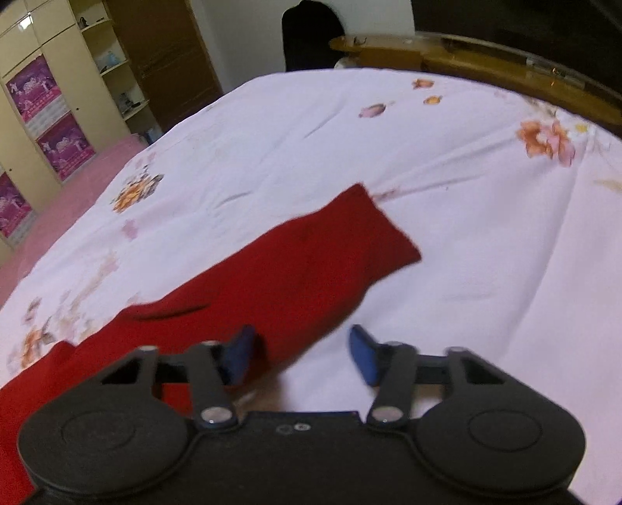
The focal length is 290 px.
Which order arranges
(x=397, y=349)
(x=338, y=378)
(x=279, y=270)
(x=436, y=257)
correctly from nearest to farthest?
(x=397, y=349), (x=338, y=378), (x=436, y=257), (x=279, y=270)

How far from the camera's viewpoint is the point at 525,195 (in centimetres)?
15.4

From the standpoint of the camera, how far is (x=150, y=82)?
6.995ft

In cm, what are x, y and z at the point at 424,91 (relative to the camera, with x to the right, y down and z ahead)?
(13.9, -19.8, 26.7)

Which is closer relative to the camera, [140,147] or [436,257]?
[436,257]

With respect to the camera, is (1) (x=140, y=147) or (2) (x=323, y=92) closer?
(2) (x=323, y=92)

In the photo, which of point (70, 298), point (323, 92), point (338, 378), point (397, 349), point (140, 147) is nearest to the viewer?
point (397, 349)

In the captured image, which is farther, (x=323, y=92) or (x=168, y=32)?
(x=168, y=32)

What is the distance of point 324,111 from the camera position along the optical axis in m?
0.296

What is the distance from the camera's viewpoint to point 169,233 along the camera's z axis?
24.7 centimetres

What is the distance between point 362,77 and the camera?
32.3cm

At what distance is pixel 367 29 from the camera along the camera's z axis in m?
1.283

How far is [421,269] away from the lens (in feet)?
0.507

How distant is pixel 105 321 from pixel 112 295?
0.027m

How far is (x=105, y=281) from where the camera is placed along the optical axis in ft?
0.776

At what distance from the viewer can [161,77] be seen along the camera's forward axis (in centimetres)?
218.5

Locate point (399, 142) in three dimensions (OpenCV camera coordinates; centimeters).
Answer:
(8.4, -10.5, 22.7)

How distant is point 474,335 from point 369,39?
1664mm

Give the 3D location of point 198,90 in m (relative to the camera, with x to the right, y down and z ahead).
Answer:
(-1.107, -1.847, 2.544)

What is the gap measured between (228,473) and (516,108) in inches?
14.18

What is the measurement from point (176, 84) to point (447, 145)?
308.8cm

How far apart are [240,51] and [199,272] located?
2899 millimetres

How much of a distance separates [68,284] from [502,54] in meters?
1.560
